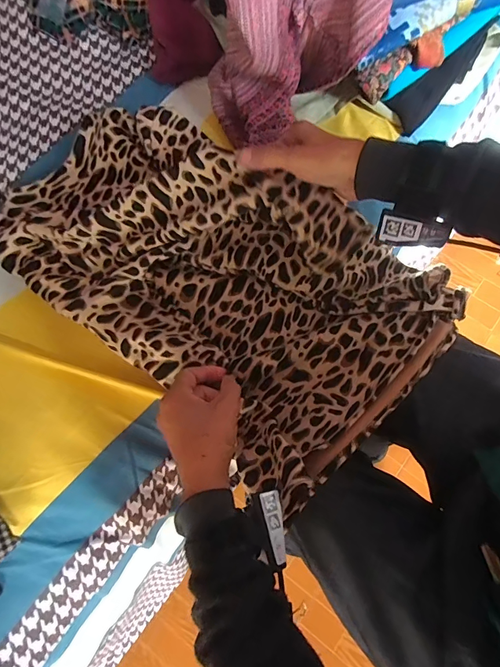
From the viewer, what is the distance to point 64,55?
2.141 ft

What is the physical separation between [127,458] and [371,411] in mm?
284

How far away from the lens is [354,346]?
1.553 ft

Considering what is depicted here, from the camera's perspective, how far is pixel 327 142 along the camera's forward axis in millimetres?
403

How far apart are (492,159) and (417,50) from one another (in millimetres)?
248

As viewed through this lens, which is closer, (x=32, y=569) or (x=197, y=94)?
(x=32, y=569)

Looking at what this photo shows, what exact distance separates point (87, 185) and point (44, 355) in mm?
233

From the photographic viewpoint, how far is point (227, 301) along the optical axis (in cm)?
50.8

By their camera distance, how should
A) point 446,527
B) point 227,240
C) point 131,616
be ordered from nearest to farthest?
point 446,527
point 227,240
point 131,616

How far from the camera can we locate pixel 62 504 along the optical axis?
1.478ft

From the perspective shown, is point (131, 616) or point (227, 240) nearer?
point (227, 240)

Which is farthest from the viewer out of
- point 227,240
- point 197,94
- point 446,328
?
point 197,94

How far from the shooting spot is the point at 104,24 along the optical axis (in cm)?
65.9

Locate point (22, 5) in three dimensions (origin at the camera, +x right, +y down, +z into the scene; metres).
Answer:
(-0.344, -0.501, 0.671)

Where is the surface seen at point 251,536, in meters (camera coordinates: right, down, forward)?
(0.003, 0.177, 0.338)

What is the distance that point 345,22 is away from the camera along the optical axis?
0.440 m

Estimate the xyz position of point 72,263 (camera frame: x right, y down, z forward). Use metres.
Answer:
(-0.217, -0.085, 0.522)

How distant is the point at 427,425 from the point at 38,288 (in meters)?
0.501

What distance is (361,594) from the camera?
1.243 feet

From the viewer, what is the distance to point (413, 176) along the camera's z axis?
1.200ft

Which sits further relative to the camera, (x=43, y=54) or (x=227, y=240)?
(x=43, y=54)

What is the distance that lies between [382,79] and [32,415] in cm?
58.1

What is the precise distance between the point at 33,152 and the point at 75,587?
1.856ft
